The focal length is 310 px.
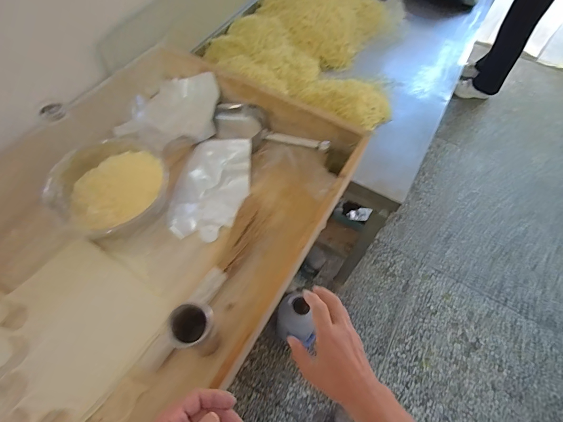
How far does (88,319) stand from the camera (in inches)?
24.22

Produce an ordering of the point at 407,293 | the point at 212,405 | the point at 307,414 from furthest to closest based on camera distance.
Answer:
the point at 407,293 → the point at 307,414 → the point at 212,405

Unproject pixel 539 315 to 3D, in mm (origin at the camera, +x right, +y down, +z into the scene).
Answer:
(1269, 518, 1508)

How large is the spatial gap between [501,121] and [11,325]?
9.023 feet

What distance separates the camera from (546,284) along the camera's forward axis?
1591mm

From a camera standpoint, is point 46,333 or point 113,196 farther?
point 113,196

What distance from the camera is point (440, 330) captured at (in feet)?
4.686

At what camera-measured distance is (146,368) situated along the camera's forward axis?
55.7 cm

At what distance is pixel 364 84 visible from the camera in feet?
3.442

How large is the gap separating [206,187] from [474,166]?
73.42 inches

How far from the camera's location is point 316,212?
82.1 centimetres

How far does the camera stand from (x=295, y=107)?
80.9 cm

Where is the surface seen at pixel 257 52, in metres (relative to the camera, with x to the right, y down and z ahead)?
(-0.081, -0.540, 1.069)

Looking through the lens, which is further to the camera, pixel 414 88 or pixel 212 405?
pixel 414 88

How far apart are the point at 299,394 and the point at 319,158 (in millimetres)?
1014

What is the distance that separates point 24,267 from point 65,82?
1.354 ft

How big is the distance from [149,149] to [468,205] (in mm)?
1751

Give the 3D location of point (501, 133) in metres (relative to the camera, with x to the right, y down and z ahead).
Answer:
(1.501, -0.526, 2.135)

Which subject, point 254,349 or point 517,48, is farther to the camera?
point 517,48

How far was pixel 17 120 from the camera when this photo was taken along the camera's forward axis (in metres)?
0.642

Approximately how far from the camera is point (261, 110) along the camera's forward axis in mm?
859

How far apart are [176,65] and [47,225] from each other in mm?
590

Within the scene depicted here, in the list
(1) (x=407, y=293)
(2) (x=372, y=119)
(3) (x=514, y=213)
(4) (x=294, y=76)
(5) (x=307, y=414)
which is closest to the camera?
(2) (x=372, y=119)
